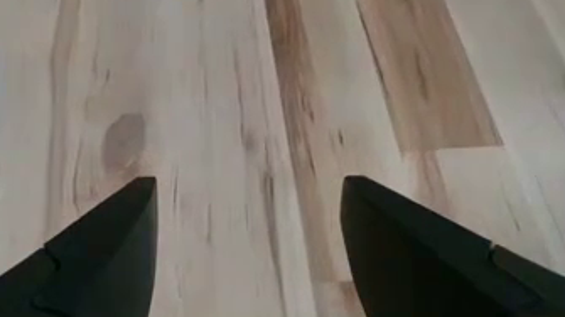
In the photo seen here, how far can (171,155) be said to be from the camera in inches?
8.42

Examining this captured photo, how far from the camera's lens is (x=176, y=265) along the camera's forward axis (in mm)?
193

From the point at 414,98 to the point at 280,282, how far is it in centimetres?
10.0

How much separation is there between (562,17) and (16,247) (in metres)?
0.265

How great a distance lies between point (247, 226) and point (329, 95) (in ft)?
0.230

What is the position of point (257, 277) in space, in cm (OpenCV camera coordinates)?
(-0.9, 4.1, 19.6)

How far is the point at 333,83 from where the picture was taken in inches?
9.49

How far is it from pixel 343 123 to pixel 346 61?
0.033 meters

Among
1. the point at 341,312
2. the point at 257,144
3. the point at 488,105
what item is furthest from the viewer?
the point at 488,105

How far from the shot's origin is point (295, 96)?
0.235 metres

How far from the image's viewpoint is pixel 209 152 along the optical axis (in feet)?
0.710

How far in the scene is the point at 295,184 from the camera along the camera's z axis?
0.706 ft

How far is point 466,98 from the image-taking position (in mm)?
246

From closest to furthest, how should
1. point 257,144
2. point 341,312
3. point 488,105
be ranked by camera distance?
point 341,312 → point 257,144 → point 488,105

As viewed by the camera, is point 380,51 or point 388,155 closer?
point 388,155

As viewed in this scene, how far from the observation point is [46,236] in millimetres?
191

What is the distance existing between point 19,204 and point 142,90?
2.67 inches

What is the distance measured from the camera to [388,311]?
0.299 feet

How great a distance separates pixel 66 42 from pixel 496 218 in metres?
0.191

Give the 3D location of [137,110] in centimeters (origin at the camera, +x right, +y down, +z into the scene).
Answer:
(-6.0, -2.0, 22.1)

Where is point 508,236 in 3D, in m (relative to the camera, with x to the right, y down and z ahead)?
(0.081, 0.028, 0.217)

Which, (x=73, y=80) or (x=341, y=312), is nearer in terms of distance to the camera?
(x=341, y=312)

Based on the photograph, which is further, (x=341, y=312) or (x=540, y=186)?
(x=540, y=186)
